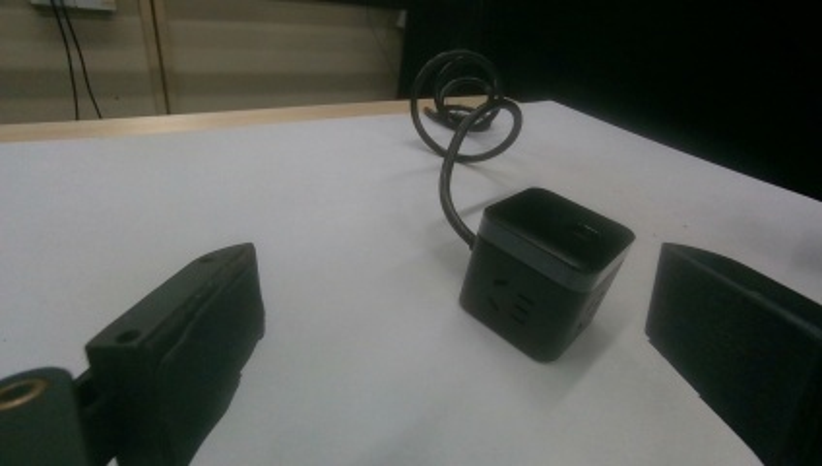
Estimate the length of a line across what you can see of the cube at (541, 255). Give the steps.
Real span ~ 7.7 cm
Edges: (498, 333), (571, 202)
Span in pixels = sqrt((571 - 498)**2 + (333 - 202)**2) = 150 px
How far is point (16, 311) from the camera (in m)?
0.177
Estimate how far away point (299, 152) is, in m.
0.354
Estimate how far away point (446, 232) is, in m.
0.287
